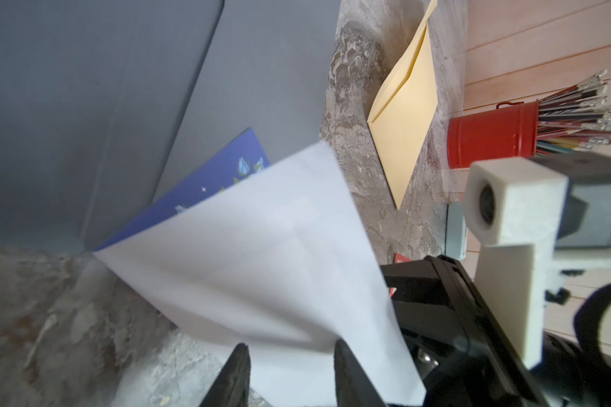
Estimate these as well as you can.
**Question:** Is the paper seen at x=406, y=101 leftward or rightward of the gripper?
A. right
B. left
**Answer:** A

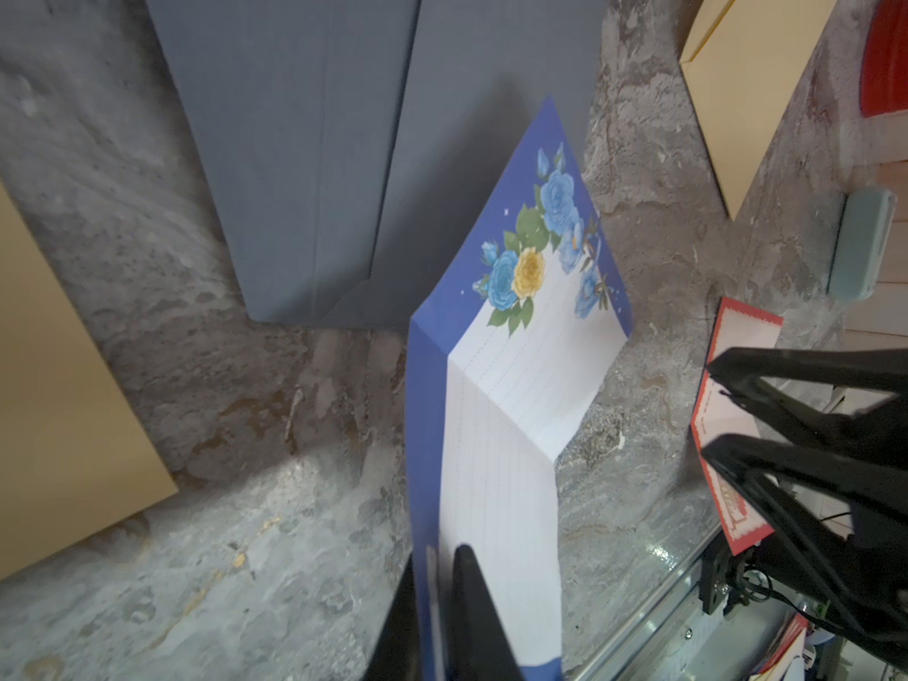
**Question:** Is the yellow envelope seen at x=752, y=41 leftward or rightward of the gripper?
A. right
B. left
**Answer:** A

